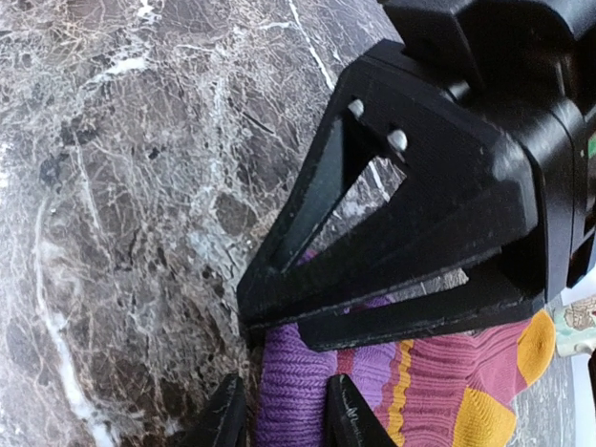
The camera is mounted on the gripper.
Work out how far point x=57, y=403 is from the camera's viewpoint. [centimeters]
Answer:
6 centimeters.
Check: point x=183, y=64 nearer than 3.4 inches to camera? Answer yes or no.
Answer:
No.
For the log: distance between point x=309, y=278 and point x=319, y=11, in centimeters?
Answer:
25 centimeters.
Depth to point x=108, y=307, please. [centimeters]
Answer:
8 centimeters.
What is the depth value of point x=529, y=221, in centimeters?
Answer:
5 centimeters.
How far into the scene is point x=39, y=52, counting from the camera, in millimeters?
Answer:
89 millimeters.
